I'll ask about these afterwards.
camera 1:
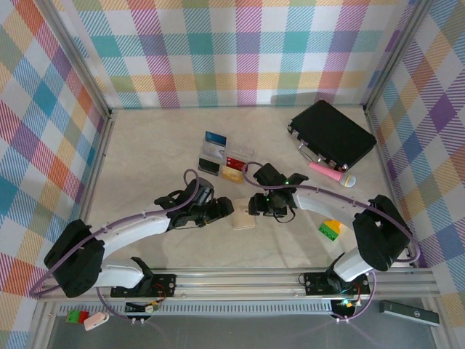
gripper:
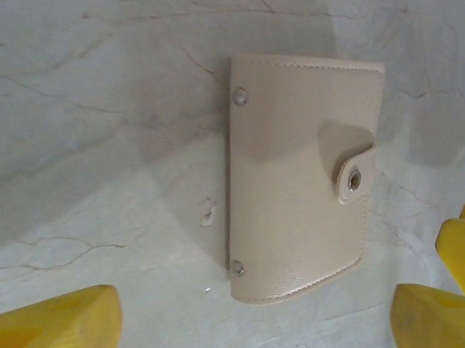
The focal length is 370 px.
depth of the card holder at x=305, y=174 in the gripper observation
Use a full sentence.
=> The distance from the camera to the card holder at x=305, y=174 in the gripper observation is 15.2 cm.
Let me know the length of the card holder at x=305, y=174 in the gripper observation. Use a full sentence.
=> The object referred to as the card holder at x=305, y=174 in the gripper observation is roughly 10.3 cm long.
